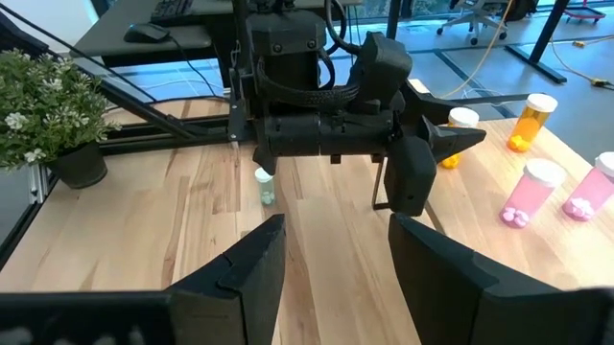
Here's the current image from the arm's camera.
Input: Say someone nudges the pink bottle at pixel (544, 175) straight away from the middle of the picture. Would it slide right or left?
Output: right
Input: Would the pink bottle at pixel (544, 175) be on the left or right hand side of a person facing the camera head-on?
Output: left
